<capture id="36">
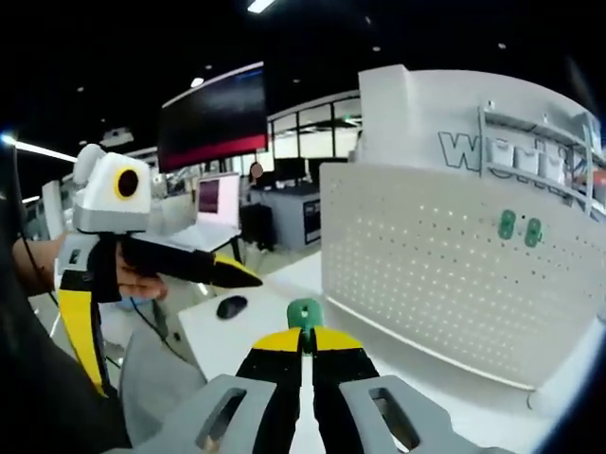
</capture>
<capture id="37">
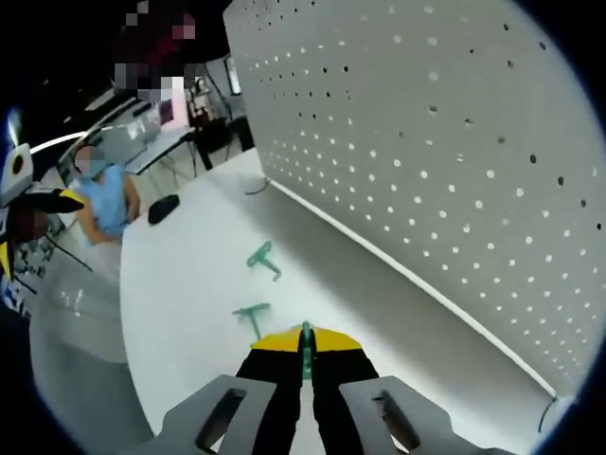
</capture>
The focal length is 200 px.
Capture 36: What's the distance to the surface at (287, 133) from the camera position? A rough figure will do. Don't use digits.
one hundred eighty inches

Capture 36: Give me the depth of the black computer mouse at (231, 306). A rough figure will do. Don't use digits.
twenty inches

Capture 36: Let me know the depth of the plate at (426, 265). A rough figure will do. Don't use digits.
twelve inches

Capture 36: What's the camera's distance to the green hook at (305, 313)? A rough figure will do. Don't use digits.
five inches

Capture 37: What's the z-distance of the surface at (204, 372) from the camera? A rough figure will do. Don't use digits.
six inches

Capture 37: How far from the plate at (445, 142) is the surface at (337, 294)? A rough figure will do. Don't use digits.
seven inches

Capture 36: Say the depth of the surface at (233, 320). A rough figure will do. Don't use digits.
nineteen inches

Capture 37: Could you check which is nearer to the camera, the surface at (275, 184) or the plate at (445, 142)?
the plate at (445, 142)

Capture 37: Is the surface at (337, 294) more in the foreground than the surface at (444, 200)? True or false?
false

